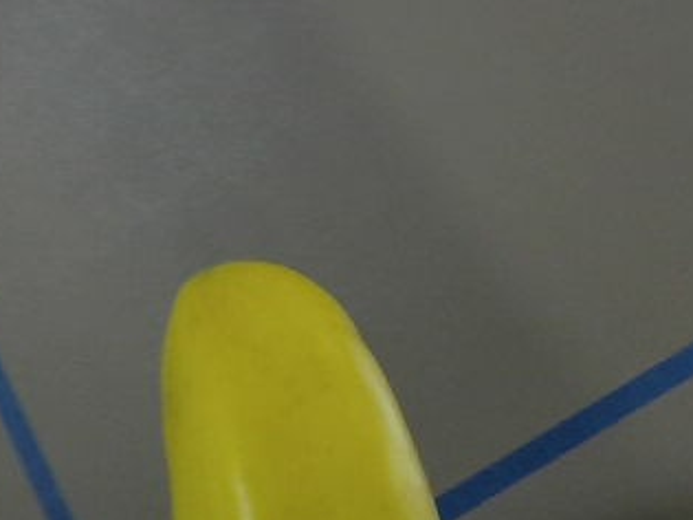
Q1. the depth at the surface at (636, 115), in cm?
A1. 43.0 centimetres

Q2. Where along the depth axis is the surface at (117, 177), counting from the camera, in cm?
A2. 45.3 centimetres

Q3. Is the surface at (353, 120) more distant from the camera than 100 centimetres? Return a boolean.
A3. false

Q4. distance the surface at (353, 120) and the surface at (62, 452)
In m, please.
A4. 0.189 metres

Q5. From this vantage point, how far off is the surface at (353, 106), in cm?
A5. 44.6 centimetres

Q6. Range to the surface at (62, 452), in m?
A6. 0.431 metres

